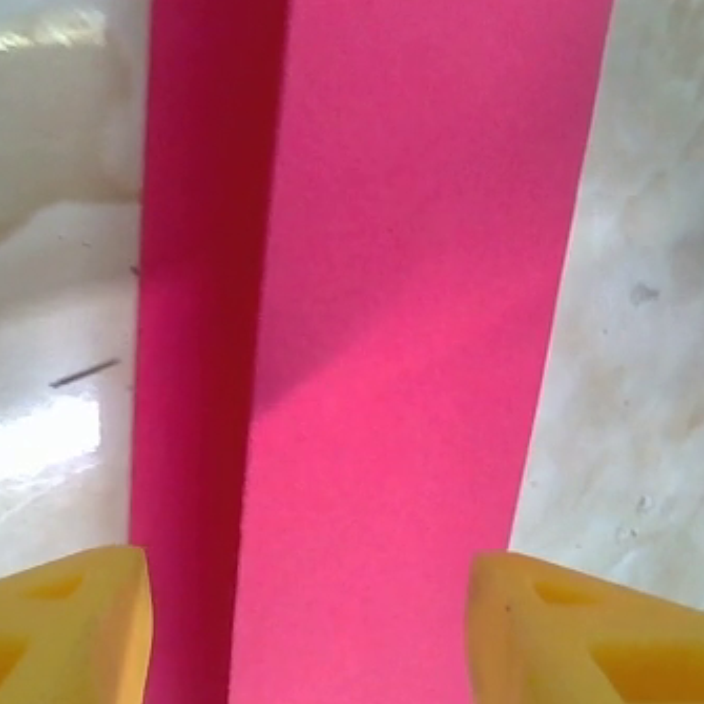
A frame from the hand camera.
Q1. The gripper needs to line up with the pink paper located at column 333, row 417; what side-to-side move does that take? Tell me briefly.
A1. 4 millimeters right, roughly.

Q2. Tell me the along-axis distance from the gripper's tips to the pink paper located at column 333, row 417. Tell me briefly.
A2. About 41 millimeters, forward only.

